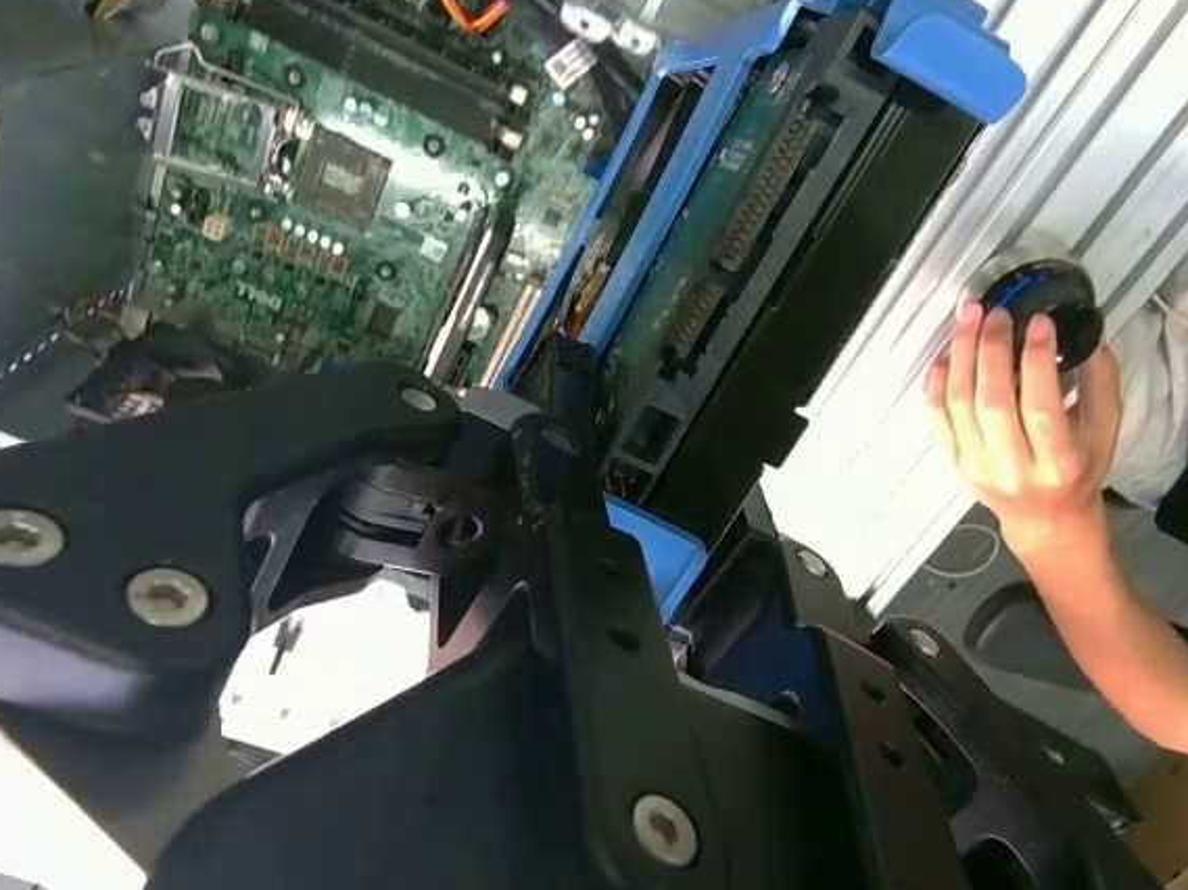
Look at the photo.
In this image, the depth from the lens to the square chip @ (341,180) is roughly 43.5 cm.
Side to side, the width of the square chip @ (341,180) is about 4.2 cm.
